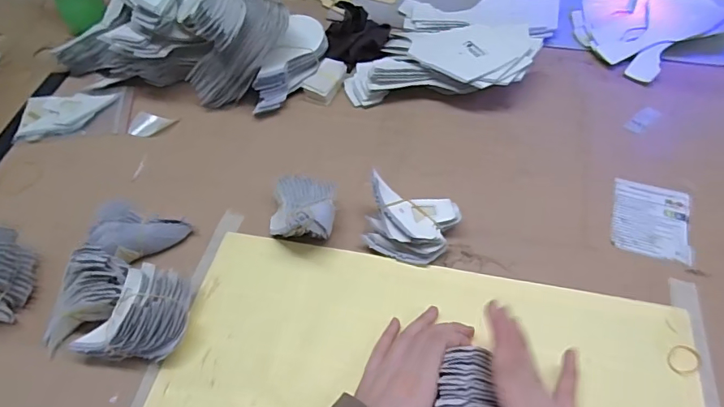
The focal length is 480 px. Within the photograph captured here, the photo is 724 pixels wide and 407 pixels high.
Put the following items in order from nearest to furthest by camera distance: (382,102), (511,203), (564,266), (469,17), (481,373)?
(481,373) → (564,266) → (511,203) → (382,102) → (469,17)

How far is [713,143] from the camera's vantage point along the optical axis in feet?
1.72

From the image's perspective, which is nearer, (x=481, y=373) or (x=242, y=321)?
(x=481, y=373)

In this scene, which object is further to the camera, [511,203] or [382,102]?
[382,102]

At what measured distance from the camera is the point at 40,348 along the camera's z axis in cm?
43.0

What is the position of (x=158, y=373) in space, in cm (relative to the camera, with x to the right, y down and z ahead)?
(-17.4, 14.6, 42.4)

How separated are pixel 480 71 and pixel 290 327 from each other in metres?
0.34

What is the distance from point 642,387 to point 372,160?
13.02 inches

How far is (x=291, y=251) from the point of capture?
1.585ft

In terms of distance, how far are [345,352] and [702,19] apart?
0.62 m

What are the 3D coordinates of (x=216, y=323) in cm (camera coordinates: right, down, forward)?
(-13.2, 11.0, 44.6)

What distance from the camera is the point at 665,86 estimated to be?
1.891 ft

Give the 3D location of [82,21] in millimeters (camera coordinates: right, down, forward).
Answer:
(-400, -261, 698)

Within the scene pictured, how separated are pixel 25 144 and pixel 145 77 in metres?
0.16

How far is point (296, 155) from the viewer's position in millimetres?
548

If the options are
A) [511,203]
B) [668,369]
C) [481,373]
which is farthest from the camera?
[511,203]

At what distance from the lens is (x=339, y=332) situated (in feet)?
1.42

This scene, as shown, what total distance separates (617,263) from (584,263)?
0.102 feet

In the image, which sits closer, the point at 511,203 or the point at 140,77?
the point at 511,203

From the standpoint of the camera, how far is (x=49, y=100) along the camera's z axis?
2.014 ft

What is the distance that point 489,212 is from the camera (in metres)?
0.49

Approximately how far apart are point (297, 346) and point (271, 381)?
1.39 inches

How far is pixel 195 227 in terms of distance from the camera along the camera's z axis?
19.94 inches
